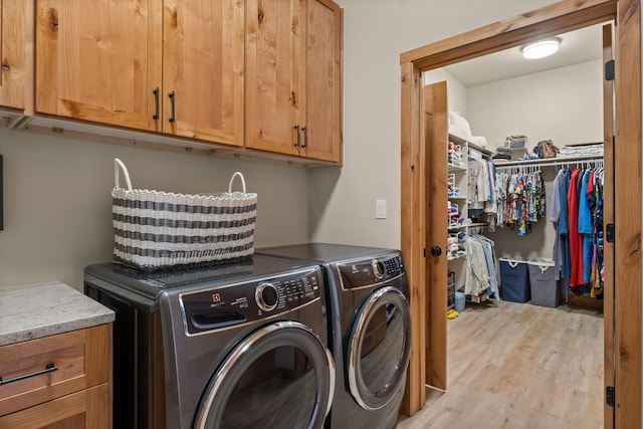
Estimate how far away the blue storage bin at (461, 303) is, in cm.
395.9
